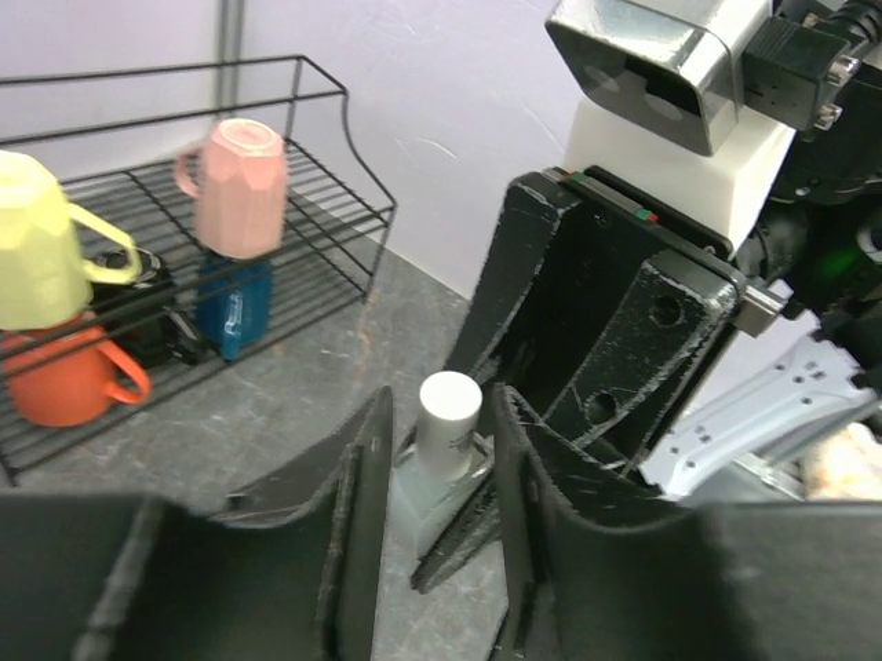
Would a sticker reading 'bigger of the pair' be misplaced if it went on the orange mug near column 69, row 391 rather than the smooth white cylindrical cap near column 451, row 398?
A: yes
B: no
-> B
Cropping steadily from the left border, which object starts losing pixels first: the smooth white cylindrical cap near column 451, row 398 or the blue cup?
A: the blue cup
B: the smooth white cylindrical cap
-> A
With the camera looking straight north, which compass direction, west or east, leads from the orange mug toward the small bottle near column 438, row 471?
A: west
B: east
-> B
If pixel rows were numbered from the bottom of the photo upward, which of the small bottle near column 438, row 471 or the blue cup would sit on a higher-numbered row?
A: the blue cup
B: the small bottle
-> A
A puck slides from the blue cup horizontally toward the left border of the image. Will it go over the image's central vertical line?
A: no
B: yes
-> A
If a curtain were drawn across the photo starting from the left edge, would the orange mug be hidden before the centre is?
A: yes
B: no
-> A
